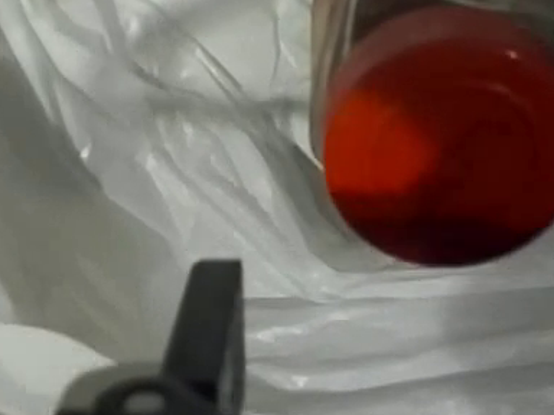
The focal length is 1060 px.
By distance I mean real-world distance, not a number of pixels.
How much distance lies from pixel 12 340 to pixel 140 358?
9.2 cm

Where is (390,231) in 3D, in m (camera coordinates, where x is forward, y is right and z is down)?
(0.177, 0.019, 0.004)

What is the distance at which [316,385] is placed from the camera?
286 millimetres

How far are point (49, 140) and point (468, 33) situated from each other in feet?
0.421

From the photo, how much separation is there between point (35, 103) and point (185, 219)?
0.163 ft

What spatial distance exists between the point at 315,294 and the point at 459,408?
0.165ft

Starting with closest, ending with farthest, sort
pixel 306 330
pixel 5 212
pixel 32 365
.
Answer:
pixel 5 212
pixel 306 330
pixel 32 365

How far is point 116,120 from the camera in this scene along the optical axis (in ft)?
0.874

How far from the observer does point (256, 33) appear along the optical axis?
0.884 ft

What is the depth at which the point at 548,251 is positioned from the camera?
0.963ft

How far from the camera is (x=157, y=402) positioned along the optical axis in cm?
11.7

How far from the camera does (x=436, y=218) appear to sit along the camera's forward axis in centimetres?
17.6

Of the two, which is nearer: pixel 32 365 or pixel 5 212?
pixel 5 212

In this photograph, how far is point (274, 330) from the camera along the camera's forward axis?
0.279 metres

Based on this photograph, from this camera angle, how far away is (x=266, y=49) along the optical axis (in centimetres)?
27.2

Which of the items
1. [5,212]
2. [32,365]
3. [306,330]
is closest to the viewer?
[5,212]

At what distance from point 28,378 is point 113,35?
137mm

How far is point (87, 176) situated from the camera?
0.880 ft

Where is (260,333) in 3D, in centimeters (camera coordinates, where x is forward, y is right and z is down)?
(27.8, -0.4, 3.3)

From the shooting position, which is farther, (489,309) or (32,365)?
(32,365)

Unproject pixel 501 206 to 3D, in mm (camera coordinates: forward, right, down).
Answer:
(175, 37, 0)

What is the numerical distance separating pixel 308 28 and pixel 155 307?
0.270 feet
